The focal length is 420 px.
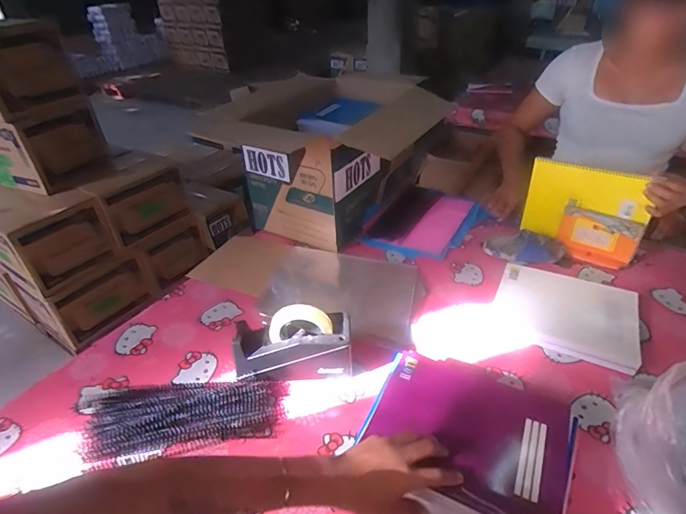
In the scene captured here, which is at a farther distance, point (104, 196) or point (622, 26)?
point (104, 196)

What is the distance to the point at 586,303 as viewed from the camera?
2.713 ft

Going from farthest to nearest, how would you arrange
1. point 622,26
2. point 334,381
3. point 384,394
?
point 622,26, point 334,381, point 384,394

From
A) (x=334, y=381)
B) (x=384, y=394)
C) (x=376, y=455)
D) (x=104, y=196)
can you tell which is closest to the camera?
(x=376, y=455)

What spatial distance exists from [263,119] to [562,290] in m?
1.034

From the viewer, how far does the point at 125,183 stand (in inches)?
77.53

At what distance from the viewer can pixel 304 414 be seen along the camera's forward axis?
681mm

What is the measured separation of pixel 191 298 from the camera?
940 millimetres

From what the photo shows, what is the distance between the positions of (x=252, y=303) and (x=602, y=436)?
0.664m

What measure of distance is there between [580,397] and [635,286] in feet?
1.247

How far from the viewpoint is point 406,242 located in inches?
42.75

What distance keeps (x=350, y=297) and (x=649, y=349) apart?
63.2 centimetres

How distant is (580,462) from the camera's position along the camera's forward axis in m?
0.594

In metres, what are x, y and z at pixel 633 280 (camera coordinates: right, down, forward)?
(0.655, 0.052, 0.932)

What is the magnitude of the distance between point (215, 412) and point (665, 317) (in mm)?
875

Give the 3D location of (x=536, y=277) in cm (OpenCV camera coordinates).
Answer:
(42.2, 4.4, 90.4)

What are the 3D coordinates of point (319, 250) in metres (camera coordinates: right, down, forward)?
(-0.060, -0.016, 1.065)

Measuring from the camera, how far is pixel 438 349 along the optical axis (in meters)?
0.791

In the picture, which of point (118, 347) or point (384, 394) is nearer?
point (384, 394)

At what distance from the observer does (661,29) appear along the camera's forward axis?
92.8 cm

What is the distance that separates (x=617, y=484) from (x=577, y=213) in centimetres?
60.6

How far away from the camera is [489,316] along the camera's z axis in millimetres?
842

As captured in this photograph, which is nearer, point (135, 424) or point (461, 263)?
point (135, 424)
